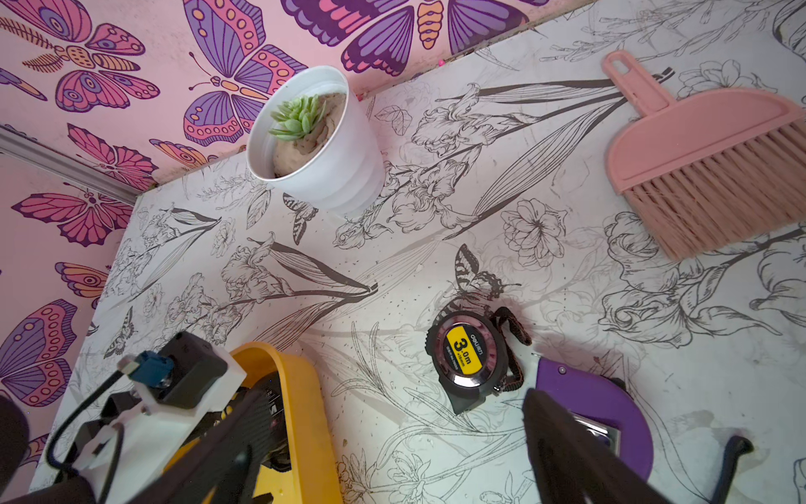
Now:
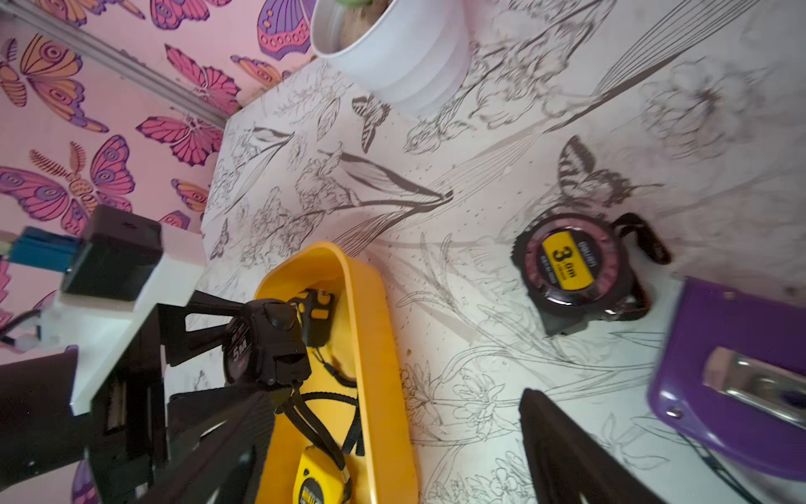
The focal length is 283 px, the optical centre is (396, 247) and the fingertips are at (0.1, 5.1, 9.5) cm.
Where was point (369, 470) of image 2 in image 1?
out of view
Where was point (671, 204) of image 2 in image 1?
[527, 299]
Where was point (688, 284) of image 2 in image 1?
[540, 363]
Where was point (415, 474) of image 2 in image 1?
out of view
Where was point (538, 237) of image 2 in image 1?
[443, 331]
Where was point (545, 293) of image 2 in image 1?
[451, 378]
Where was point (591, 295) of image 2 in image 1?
[482, 377]
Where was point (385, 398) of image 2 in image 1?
[321, 497]
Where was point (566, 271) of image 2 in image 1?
[464, 359]
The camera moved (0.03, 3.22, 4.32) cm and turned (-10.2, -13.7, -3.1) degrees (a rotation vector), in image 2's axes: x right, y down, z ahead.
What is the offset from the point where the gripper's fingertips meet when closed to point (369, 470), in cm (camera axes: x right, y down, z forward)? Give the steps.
Match in image 1: out of view, so can't triangulate
Estimated depth ≈ 17.8 cm
Right of the camera ≈ -1.7 cm
Down from the camera ≈ 13.1 cm
From the fingertips = (right, down, depth) − fingertips = (-1.7, 13.1, 17.8) − (0.1, 5.1, 9.5) = (-1.8, 8.0, 8.3) cm
Between the fingers? no
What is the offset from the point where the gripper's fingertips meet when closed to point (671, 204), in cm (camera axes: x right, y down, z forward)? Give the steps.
Match in image 1: (527, 299)
Lens distortion: small, but non-square pixels can throw off triangulation
Estimated depth ≈ 17.2 cm
Right of the camera ≈ 16.8 cm
Down from the camera ≈ -2.4 cm
From the fingertips = (right, down, depth) − fingertips = (16.8, -2.4, 17.2) − (0.1, 5.1, 9.5) = (16.7, -7.5, 7.7) cm
Between the fingers? no
